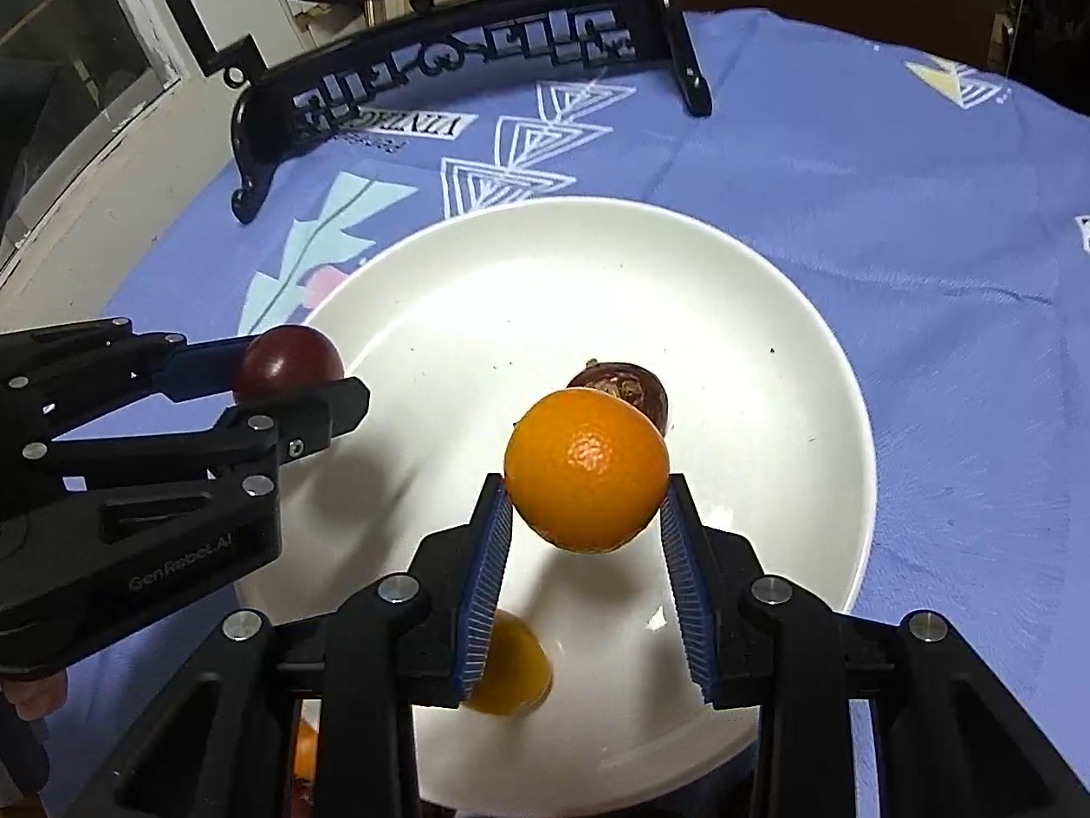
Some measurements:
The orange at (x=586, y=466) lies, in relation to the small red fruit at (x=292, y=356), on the right side of it in the image.
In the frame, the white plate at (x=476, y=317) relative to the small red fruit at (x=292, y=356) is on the right.
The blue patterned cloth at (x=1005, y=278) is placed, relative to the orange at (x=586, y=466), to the right in this shot.
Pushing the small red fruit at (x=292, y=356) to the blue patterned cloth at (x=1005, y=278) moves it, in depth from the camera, farther
